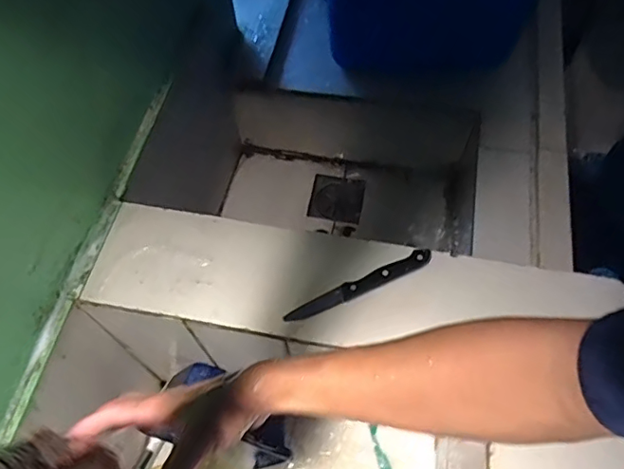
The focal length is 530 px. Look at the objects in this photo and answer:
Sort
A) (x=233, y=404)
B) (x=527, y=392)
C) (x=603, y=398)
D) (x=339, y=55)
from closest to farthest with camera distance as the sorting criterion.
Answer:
(x=603, y=398) < (x=527, y=392) < (x=233, y=404) < (x=339, y=55)

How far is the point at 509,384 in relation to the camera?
35.0cm

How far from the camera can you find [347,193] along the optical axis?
43.32 inches

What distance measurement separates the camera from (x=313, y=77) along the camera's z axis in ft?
3.307

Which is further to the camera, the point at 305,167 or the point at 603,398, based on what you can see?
the point at 305,167

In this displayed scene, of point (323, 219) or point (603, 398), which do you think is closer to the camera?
point (603, 398)

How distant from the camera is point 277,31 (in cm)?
103.0

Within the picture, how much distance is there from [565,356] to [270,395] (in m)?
0.209

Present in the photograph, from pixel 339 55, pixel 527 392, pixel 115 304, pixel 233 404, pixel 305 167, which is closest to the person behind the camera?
pixel 527 392

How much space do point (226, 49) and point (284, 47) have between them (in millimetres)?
120

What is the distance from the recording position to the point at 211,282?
0.612 meters

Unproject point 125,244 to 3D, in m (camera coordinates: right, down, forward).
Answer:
(-0.226, 0.012, 0.648)

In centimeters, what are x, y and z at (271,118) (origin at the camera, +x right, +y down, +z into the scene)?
(-8.2, -23.6, 108.3)

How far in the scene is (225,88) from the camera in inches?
40.42

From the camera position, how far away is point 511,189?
2.786ft

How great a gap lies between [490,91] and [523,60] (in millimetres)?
84

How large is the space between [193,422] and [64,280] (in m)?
0.315

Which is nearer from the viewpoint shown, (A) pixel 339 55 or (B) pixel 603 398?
(B) pixel 603 398

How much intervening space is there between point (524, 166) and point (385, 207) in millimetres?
296

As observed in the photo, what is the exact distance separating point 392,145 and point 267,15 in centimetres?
36.2

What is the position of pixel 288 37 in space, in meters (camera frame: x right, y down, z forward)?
(-0.046, -0.391, 1.060)

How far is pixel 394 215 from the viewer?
1080mm

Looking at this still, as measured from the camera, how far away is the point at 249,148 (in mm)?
1151
